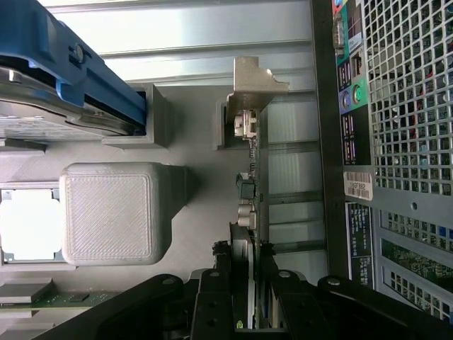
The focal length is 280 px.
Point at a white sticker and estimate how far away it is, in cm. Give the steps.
Position in the image: (357, 182)
Endpoints: (358, 172), (358, 197)
Span in pixels = 197 - 172 = 25 px
Real span ≈ 1.7 cm
Depth = focal length · real span / span in pixels = 280 · 1.7 / 25 = 19.0 cm
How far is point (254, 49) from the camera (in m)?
0.218
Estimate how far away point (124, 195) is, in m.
0.075
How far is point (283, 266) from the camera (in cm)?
22.3
